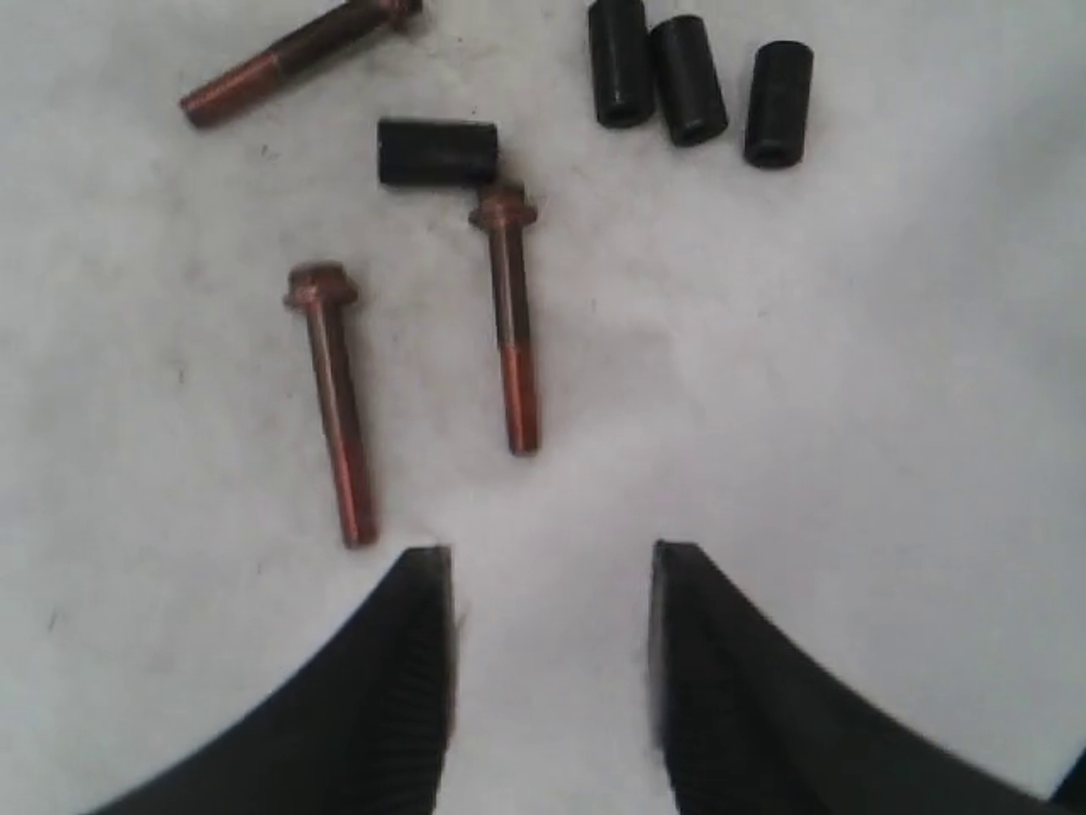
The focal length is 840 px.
From the viewpoint of this photo, the table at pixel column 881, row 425 is 0.255 m away.
A grasp on the sleeve requires a jaw opening of about 0.018 m.
The physical length of the sleeve comes to roughly 0.033 m.
Measured from the camera, the sleeve is 0.230 m away.
